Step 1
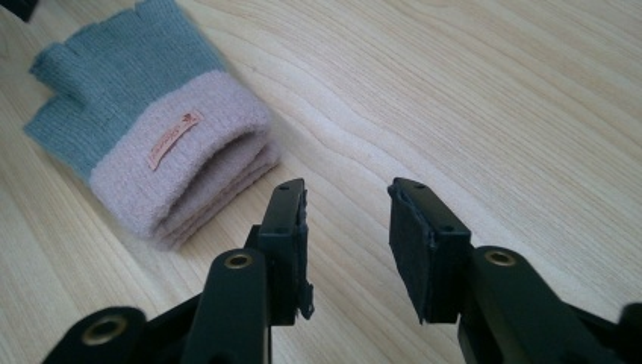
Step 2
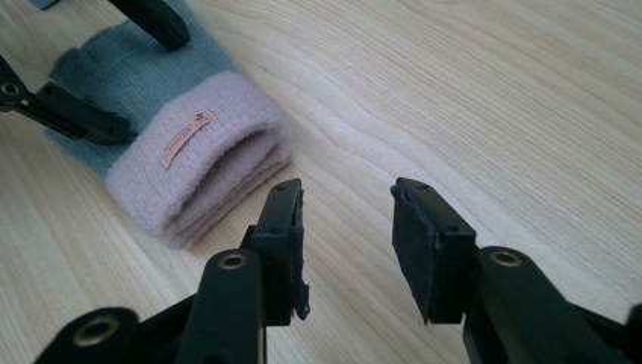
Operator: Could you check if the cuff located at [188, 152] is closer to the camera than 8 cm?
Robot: No
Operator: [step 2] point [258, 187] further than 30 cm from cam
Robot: No
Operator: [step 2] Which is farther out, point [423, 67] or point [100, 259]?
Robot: Measured from the camera, the farther of point [423, 67] and point [100, 259] is point [423, 67].
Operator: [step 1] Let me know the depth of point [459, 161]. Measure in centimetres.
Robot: Measured from the camera, point [459, 161] is 17.3 cm away.
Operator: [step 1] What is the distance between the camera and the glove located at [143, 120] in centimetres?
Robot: The glove located at [143, 120] sits 15.6 cm from the camera.
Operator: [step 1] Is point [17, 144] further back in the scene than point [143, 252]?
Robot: Yes
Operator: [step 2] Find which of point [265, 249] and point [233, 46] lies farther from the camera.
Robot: Of the pair point [265, 249] and point [233, 46], the one farther out is point [233, 46].
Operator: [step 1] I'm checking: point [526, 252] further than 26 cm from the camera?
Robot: No
